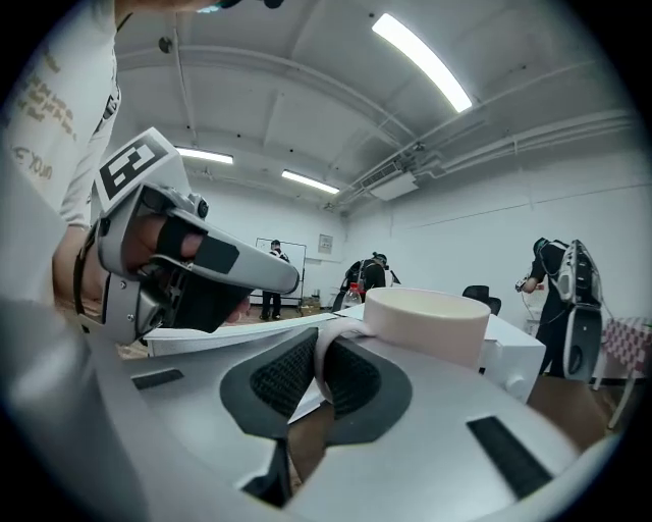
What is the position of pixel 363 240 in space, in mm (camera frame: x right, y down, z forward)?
(1021, -460, 4015)

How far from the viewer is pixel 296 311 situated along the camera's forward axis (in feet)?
11.636

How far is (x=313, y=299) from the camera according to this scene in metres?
4.006

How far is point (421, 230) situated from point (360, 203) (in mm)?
2106

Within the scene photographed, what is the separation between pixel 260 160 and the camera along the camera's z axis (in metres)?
2.804

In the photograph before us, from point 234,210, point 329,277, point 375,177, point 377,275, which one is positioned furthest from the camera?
point 329,277

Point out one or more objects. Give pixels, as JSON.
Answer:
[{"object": "cup", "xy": [429, 316]}]

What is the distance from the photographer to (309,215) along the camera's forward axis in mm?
4339

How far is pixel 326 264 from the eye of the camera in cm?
451.9

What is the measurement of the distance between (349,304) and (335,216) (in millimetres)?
4339

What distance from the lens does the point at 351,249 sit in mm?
4380

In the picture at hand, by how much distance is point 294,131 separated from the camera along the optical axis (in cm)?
220.4

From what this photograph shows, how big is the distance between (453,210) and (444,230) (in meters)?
0.377

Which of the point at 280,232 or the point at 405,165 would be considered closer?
the point at 405,165

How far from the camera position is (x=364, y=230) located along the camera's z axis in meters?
4.031

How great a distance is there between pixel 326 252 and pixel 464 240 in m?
3.373

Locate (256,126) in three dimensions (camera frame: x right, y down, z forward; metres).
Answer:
(-1.189, -2.262, 2.064)

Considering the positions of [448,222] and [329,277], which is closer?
[448,222]
